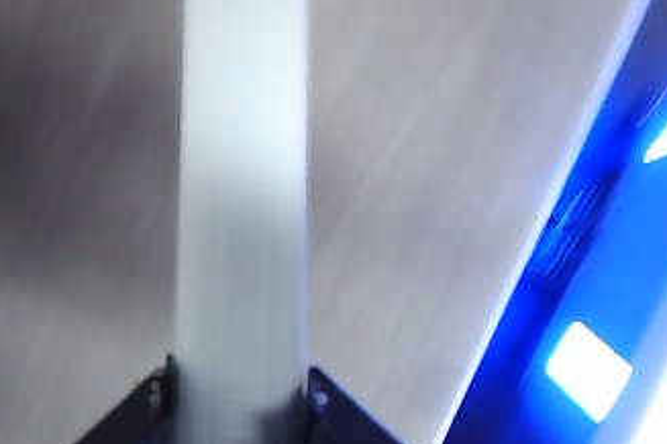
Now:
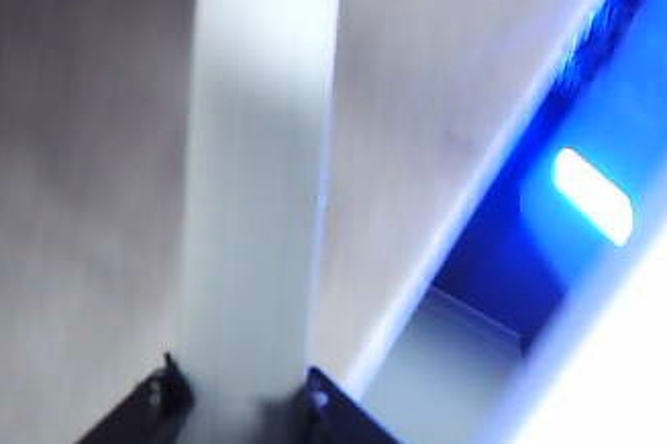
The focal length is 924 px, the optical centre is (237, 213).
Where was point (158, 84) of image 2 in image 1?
[149, 339]
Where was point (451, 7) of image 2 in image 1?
[399, 260]
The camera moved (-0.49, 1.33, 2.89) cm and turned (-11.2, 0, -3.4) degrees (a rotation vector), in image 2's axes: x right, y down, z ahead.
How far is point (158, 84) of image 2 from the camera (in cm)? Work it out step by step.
Match in image 1: (149, 339)
Lens distortion: small
Without the rotation = (149, 339) rotated by (11.2, 0, 3.4) degrees = (148, 152)
Shift in y = 152 - 84 = 68 px
Pixels from centre = 152 - 213 = -61 px
Depth = (focal length * move down - pixels from centre * move ahead) / shift = (924 * 1.33 - (-61) * 2.89) / 68 = (1228.92 - (-176.29)) / 68 = 1405.21 / 68 = 20.7 cm
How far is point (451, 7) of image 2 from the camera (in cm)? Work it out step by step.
Match in image 1: (399, 260)
Lens distortion: small
Without the rotation = (399, 260) rotated by (11.2, 0, 3.4) degrees = (403, 88)
Shift in y = 88 - 7 = 81 px
Pixels from centre = 88 - 213 = -125 px
Depth = (focal length * move down - pixels from centre * move ahead) / shift = (924 * 1.33 - (-125) * 2.89) / 81 = (1228.92 - (-361.25)) / 81 = 1590.17 / 81 = 19.6 cm
